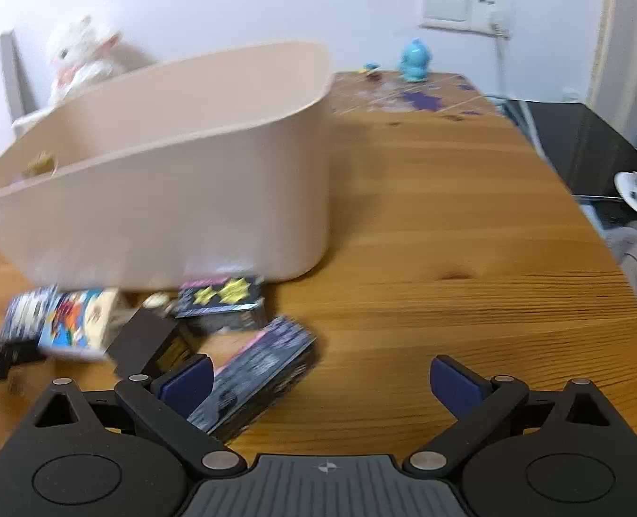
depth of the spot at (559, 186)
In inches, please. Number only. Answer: 11.6
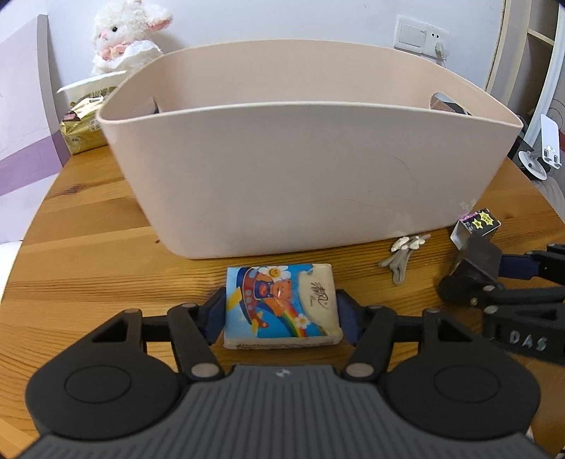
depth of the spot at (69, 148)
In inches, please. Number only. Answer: 11.5
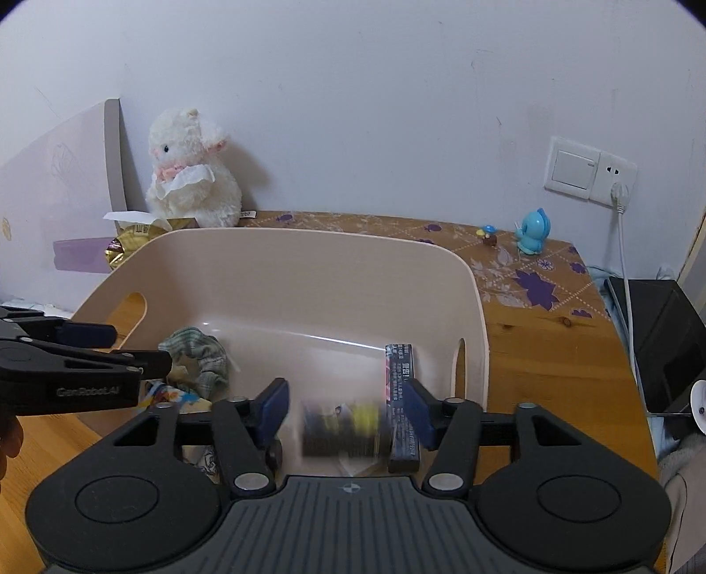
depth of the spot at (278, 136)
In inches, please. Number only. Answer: 18.7
